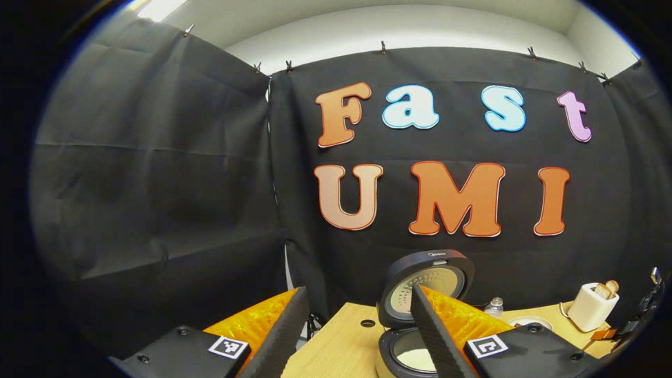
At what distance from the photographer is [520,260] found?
1.976 feet

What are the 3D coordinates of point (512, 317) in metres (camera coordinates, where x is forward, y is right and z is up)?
(0.511, 0.687, -0.579)

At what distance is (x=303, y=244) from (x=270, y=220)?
0.220m

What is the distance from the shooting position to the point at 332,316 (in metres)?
1.111

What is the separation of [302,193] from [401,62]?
861 mm

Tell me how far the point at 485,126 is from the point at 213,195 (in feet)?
3.600

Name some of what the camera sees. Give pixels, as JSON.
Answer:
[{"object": "open cooker", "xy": [402, 367]}]

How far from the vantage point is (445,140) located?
2.477 feet

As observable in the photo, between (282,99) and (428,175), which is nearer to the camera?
(428,175)

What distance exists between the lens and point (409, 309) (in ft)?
1.442

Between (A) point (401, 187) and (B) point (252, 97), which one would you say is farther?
(B) point (252, 97)

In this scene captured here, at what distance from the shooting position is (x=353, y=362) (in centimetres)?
45.3

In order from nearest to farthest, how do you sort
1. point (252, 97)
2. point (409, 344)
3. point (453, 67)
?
point (409, 344), point (453, 67), point (252, 97)

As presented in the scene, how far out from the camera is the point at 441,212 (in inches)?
29.59

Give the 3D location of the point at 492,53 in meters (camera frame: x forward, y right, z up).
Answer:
(0.638, 0.695, 0.734)

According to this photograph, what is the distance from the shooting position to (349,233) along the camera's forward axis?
0.956 meters

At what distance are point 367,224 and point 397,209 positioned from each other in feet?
0.506

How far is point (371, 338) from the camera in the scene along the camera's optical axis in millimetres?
585
